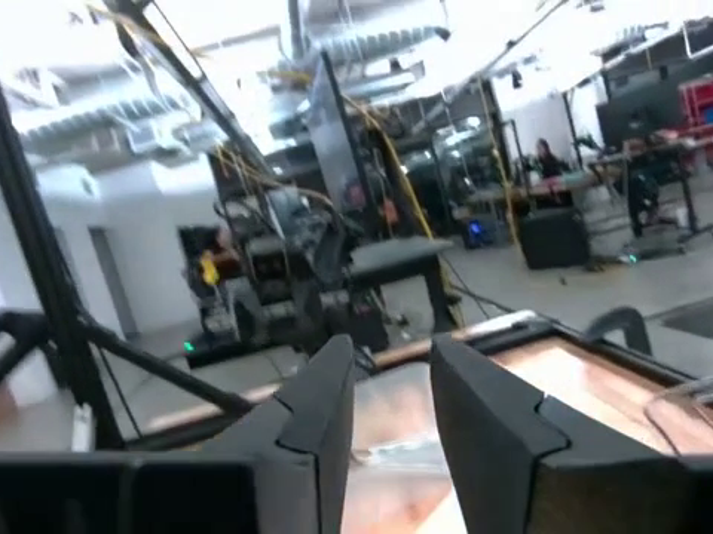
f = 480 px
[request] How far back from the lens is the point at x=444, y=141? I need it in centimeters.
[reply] 520.6 centimeters
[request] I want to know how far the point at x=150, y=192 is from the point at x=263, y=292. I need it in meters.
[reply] 4.646 meters
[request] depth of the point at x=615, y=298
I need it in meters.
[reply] 3.303 meters
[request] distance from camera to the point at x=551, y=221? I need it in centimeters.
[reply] 425.0 centimeters
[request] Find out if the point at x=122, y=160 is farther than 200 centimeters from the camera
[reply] yes
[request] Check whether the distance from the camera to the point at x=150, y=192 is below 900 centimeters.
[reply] yes
